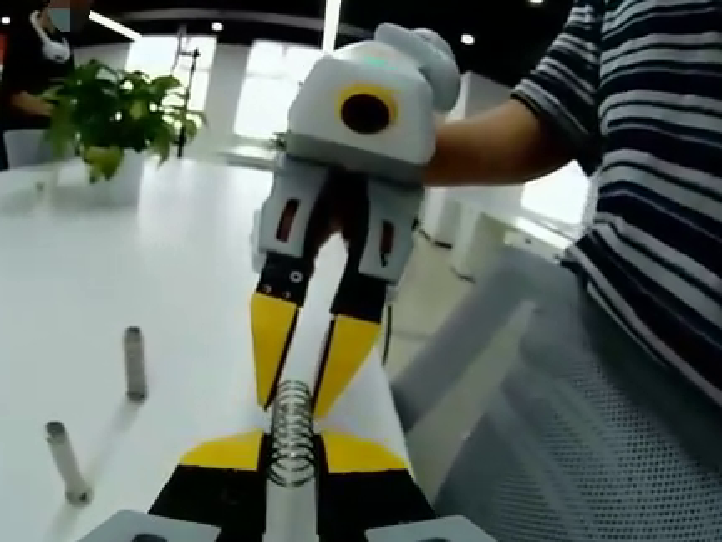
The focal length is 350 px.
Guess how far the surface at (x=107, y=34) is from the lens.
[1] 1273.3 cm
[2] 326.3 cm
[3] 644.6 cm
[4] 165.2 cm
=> [2] 326.3 cm
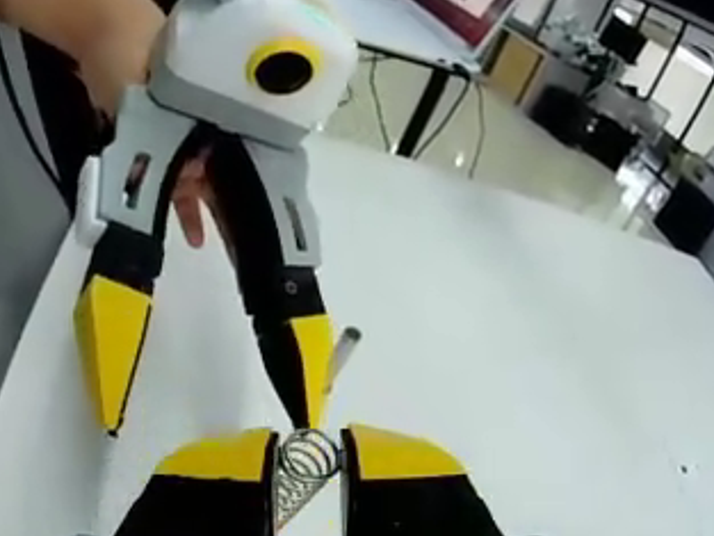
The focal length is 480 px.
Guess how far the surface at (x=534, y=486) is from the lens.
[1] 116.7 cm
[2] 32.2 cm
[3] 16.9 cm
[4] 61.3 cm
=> [2] 32.2 cm
